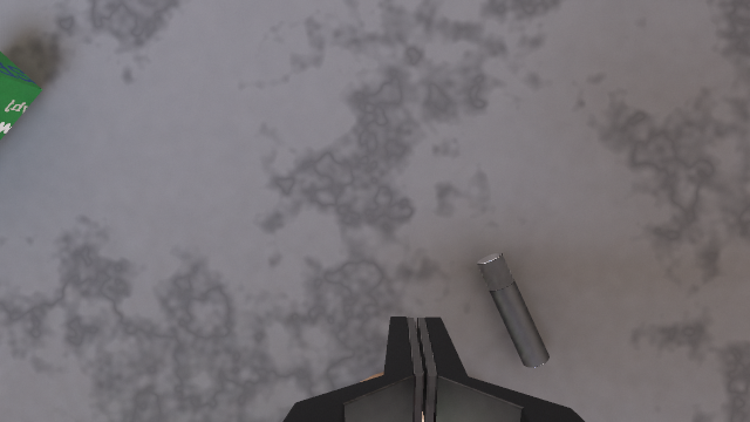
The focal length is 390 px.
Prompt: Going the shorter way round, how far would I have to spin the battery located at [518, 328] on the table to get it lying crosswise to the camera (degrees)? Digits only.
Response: 65

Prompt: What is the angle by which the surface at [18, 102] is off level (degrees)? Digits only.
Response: 90

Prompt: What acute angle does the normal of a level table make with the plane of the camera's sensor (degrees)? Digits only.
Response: 88

